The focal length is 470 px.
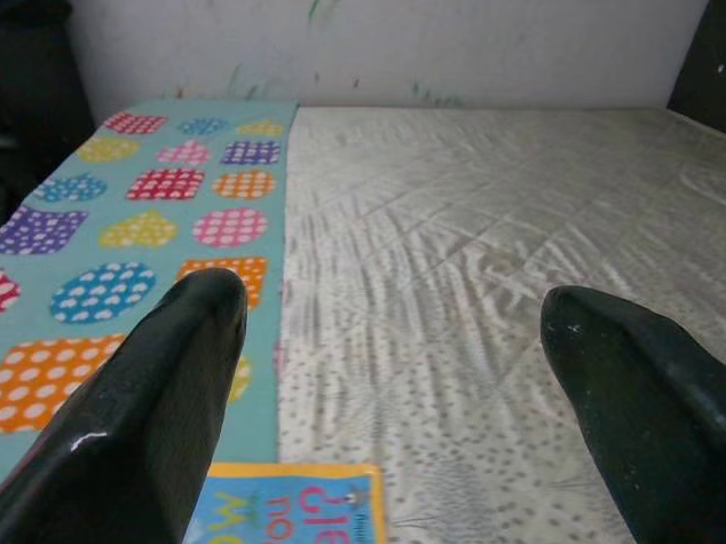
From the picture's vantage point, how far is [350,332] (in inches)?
23.25

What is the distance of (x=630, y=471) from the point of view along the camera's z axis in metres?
0.074

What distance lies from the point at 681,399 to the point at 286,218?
0.794 meters

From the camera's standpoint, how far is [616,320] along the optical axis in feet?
0.258

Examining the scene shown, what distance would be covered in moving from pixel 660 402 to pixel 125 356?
0.255 feet

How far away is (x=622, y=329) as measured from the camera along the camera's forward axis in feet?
0.250

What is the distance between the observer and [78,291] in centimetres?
64.5

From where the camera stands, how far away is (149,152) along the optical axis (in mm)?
1023

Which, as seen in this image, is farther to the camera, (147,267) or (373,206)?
(373,206)

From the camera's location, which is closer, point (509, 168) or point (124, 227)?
point (124, 227)

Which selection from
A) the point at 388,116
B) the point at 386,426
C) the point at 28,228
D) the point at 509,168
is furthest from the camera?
the point at 388,116

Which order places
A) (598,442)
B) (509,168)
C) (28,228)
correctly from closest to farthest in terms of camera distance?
(598,442)
(28,228)
(509,168)

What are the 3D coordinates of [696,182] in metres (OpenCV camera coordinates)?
(0.761, -0.204, 1.046)

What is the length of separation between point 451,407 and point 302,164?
27.15 inches

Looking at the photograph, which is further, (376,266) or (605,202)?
(605,202)

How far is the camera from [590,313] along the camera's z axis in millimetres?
85

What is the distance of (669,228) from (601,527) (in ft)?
2.154

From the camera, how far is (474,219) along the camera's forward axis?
0.849m

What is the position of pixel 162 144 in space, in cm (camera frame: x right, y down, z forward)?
(-46.1, -29.1, 106.2)

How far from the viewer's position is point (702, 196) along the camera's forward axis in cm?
98.2

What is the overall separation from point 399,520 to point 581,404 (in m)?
0.365

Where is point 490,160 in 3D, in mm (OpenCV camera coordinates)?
(300, -261, 1087)

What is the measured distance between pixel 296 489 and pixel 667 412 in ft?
1.305
